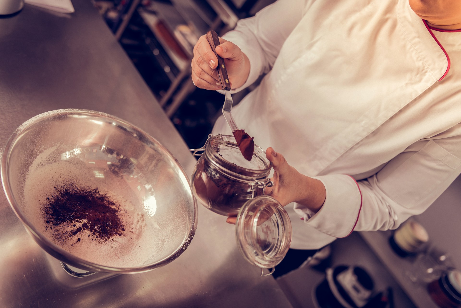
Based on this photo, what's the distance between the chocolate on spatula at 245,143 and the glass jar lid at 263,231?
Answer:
12.8cm
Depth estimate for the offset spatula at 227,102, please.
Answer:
55.8cm
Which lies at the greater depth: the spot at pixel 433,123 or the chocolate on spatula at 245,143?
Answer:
The spot at pixel 433,123
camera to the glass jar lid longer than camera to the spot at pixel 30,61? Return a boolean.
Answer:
False
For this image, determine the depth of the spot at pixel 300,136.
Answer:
70.8cm
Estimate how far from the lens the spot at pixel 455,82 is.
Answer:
58.8cm
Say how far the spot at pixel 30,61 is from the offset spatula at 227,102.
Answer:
42.3cm
